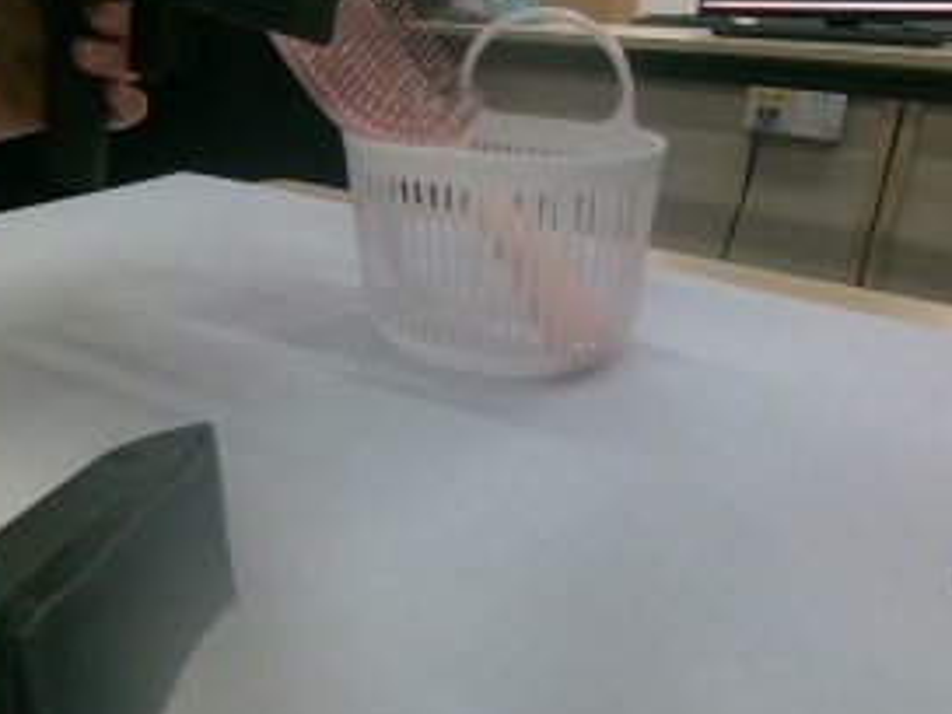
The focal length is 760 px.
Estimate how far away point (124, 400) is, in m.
0.303
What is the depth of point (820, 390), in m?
0.323
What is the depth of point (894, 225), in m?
1.374
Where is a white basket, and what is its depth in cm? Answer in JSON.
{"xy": [502, 257], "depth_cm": 29.2}
